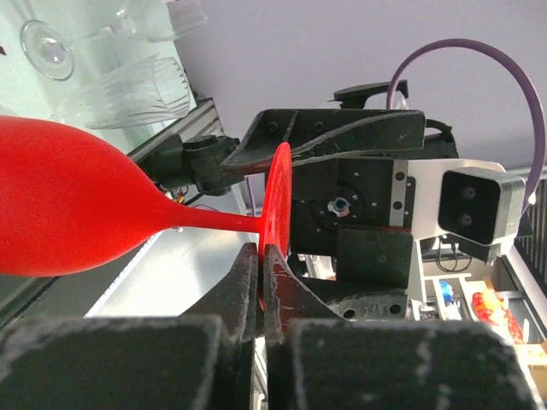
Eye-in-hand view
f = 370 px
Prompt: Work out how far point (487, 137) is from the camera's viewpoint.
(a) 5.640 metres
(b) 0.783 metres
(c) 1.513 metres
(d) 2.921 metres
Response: b

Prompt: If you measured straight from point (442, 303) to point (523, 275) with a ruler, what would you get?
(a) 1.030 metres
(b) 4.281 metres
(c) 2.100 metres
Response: a

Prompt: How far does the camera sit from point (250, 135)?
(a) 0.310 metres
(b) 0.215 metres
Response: b

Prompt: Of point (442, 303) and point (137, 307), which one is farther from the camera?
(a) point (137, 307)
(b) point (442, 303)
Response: b

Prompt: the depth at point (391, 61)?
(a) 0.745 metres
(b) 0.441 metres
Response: a

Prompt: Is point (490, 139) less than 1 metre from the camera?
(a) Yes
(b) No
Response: a

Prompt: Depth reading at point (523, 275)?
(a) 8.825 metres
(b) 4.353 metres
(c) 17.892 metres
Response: b

